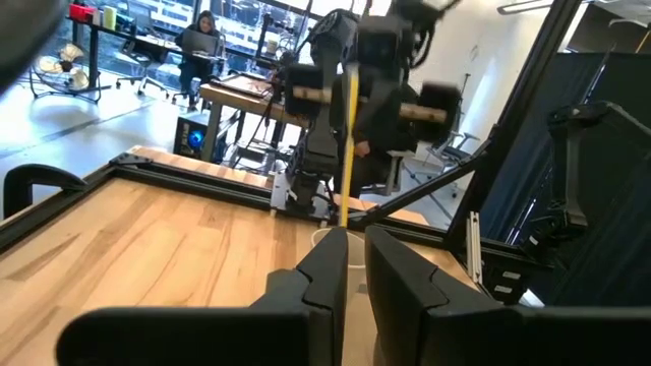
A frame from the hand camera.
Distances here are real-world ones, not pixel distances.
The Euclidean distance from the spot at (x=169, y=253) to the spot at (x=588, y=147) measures 9 feet.
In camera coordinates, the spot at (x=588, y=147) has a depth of 7 feet.
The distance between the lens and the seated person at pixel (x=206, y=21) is 12 feet.
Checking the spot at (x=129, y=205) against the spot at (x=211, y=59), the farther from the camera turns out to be the spot at (x=211, y=59).
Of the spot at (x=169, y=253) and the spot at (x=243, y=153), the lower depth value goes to the spot at (x=169, y=253).
